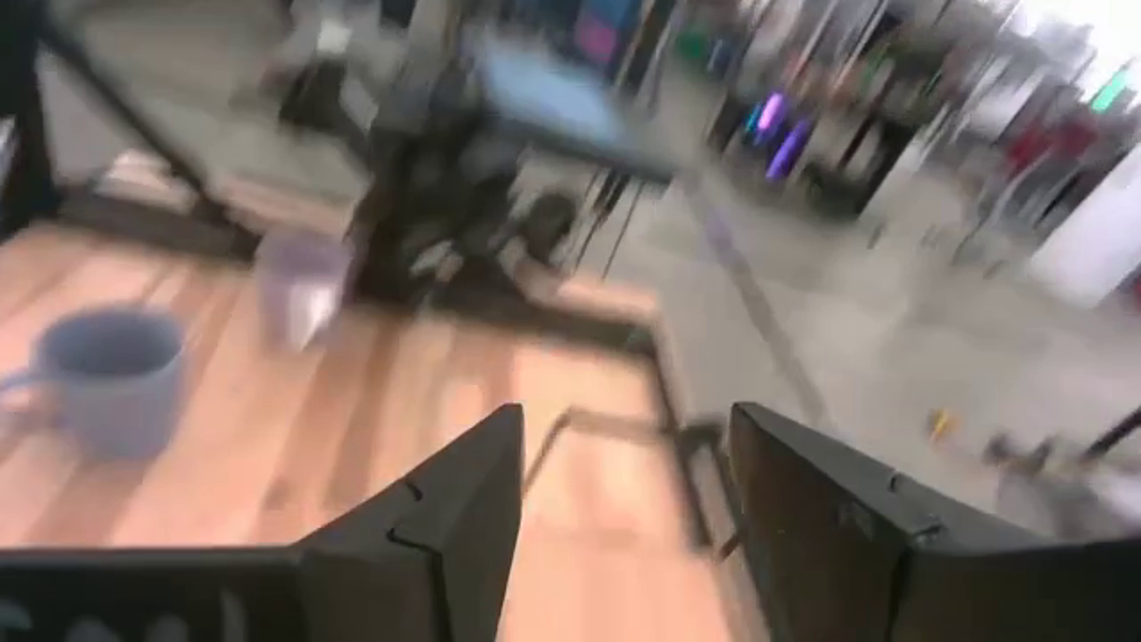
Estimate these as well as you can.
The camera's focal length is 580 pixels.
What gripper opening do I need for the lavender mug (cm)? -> 8.2 centimetres
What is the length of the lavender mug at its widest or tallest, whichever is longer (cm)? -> 12.2 centimetres
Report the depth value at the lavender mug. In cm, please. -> 54.6 centimetres
